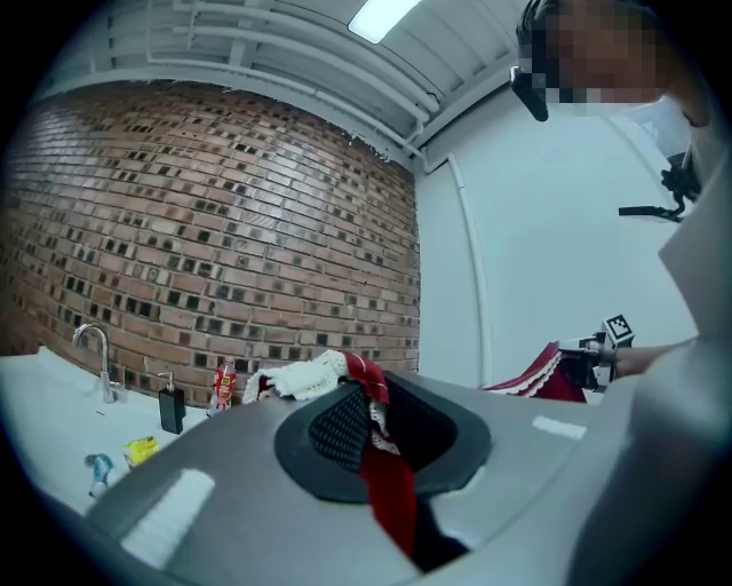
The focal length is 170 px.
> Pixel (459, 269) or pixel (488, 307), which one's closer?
Pixel (488, 307).
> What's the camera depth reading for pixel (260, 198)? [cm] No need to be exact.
61 centimeters.
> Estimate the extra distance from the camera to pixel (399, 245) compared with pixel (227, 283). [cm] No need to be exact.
53 centimeters.
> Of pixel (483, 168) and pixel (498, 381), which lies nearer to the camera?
Pixel (498, 381).
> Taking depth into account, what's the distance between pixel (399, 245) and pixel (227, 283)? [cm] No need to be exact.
89 centimeters.
